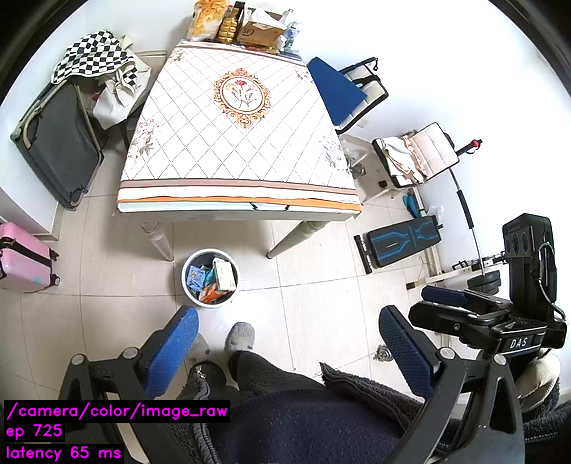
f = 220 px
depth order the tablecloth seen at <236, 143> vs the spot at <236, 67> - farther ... spot at <236, 67>
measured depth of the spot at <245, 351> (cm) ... 87
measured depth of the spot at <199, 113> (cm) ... 52
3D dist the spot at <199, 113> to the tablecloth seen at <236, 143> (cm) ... 16
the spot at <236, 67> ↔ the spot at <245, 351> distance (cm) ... 120
